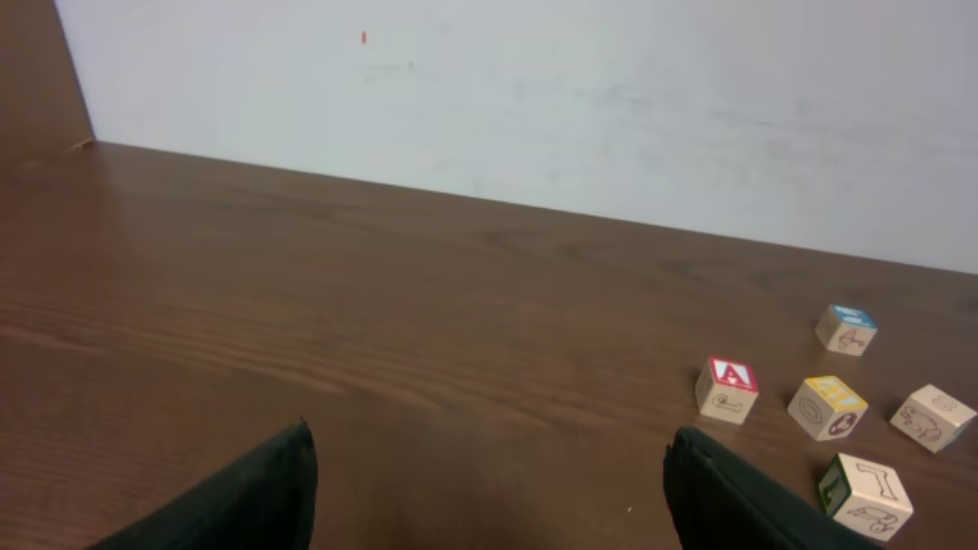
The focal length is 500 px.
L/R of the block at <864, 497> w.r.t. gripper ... right
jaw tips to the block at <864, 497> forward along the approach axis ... 11 centimetres
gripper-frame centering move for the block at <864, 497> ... right: 20 centimetres, down: 15 centimetres
